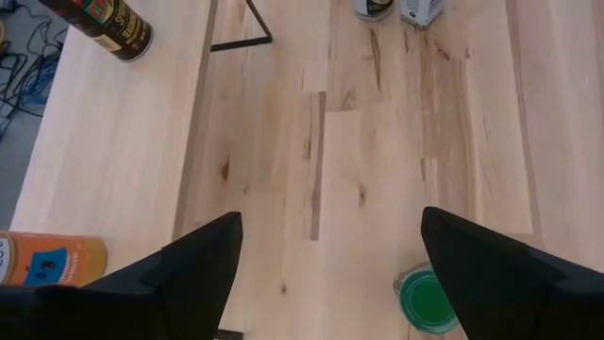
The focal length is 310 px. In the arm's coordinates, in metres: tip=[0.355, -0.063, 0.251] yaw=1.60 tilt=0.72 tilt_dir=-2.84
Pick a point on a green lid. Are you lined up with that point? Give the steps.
Green lid: pixel (428, 301)
Going straight down, the gripper lands at: (367, 263)
Error right in the picture: about 0.047 m
Error up in the picture: about -0.033 m
Picture right, in the arm's axes = (cos(yaw), sin(yaw)) = (cos(1.60), sin(1.60)) = (-0.029, 1.000)
Picture up, in the arm's axes = (-sin(yaw), cos(yaw)) = (-1.000, -0.029)
Move = error right * picture right + error up * picture up = 0.047 * (-0.029, 1.000) + (-0.033) * (-1.000, -0.029) = (0.032, 0.048) m
Target = tip + move = (0.355, -0.063) + (0.032, 0.048) = (0.387, -0.015) m
Distance to move = sqrt(0.032^2 + 0.048^2) = 0.058 m
Lined up (within 0.02 m)? 0.058 >= 0.02, so no
